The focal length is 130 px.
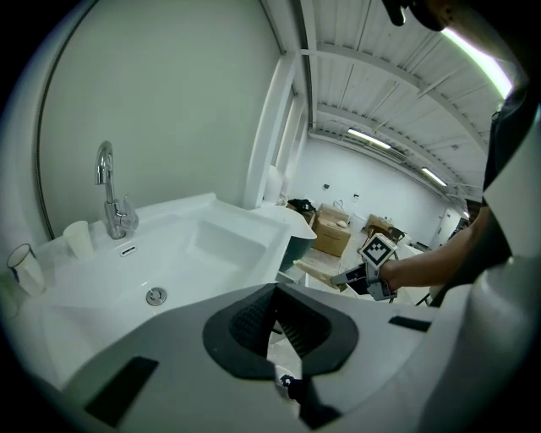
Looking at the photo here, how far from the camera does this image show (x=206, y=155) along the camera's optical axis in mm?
748

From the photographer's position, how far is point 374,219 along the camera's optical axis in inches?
132.34

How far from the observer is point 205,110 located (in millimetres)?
576

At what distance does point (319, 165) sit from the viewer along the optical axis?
13.000 ft

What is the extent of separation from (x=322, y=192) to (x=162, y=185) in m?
4.39

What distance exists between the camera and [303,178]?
13.769ft

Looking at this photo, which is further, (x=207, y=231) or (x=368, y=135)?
(x=368, y=135)

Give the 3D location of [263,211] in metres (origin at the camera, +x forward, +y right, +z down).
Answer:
(1.549, -0.116, -0.088)

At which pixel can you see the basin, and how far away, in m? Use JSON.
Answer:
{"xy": [183, 254], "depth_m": 0.429}

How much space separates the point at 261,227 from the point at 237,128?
2.983ft

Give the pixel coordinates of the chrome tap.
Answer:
(110, 199)

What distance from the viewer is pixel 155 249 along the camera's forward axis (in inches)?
12.59

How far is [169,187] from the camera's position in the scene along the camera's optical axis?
564 mm

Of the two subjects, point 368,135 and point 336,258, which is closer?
point 336,258

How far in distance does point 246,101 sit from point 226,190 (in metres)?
0.83

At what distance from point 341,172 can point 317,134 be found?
1.48 metres

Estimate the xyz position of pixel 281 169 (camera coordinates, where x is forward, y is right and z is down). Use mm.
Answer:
(2311, 155, -918)

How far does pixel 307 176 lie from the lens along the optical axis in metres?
4.16
